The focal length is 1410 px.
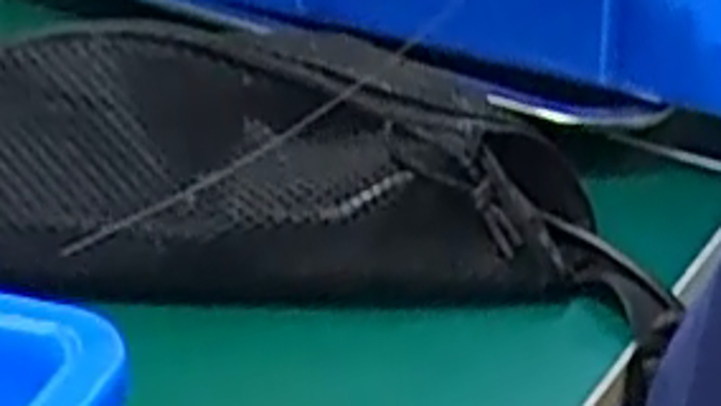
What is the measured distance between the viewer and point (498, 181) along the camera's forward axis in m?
0.473

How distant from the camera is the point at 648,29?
0.517 meters

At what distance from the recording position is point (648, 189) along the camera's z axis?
54.4 cm

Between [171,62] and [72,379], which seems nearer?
[72,379]

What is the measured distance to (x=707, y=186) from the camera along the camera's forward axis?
0.544 meters

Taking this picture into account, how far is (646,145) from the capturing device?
0.540 m

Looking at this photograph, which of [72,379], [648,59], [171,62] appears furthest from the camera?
[648,59]

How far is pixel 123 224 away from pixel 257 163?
0.153ft

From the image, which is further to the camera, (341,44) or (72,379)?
(341,44)

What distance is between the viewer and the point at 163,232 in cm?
45.7

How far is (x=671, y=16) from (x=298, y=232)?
6.40 inches

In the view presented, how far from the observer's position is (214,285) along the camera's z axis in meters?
0.466

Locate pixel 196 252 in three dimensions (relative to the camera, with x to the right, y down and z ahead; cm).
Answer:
(-5.2, 1.6, 45.9)

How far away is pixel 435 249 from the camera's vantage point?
46.5cm

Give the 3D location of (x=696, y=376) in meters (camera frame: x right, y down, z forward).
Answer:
(0.082, 0.043, 0.344)

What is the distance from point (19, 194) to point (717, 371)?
0.777ft

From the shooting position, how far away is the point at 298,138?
474 mm

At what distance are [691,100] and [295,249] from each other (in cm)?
17.3

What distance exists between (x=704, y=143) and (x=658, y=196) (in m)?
0.027

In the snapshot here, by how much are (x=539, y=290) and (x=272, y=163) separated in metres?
0.097

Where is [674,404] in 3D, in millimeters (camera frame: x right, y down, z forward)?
(79, 51, 356)

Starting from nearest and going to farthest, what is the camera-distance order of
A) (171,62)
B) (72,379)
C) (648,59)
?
(72,379)
(171,62)
(648,59)
